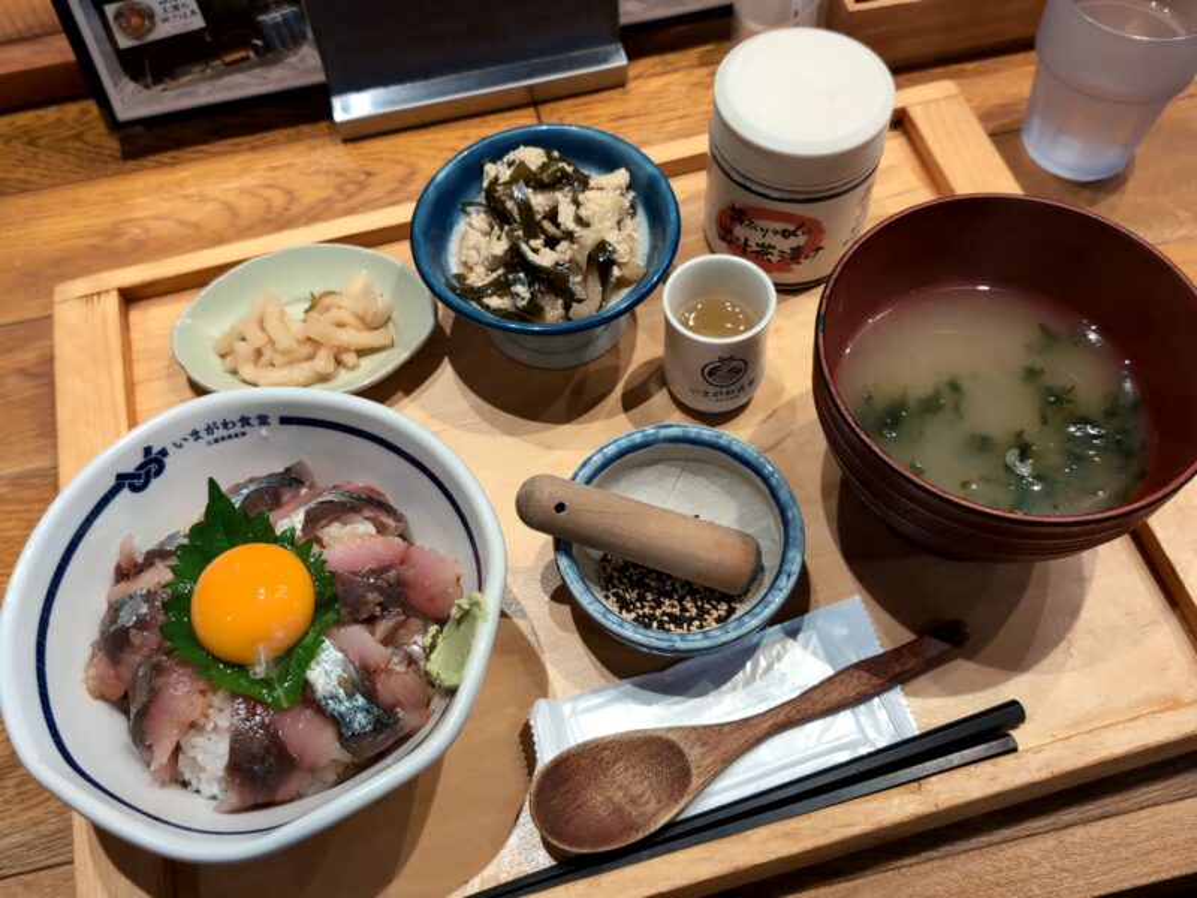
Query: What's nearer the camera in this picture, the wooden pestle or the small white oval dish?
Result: the wooden pestle
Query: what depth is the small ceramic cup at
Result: 53.2 cm
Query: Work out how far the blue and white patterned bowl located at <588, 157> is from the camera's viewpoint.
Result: 59.0 cm
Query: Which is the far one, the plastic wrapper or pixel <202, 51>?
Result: pixel <202, 51>
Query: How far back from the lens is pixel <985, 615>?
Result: 51.7 cm
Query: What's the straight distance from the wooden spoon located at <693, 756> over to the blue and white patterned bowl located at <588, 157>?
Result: 26.3 cm
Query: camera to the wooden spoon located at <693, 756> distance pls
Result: 47.8 cm
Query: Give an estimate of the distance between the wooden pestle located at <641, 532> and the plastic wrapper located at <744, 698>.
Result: 7.6 cm
